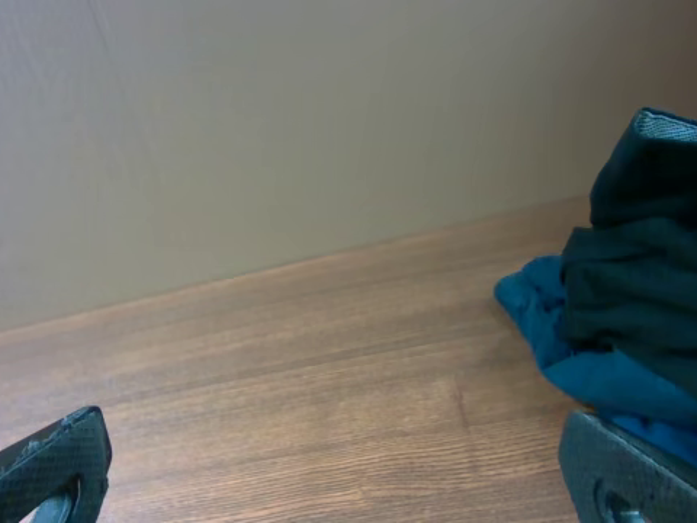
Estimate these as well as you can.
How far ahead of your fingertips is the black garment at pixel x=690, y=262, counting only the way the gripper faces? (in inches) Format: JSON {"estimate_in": 5.1}
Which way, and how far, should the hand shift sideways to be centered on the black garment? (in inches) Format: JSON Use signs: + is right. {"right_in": 6.4}
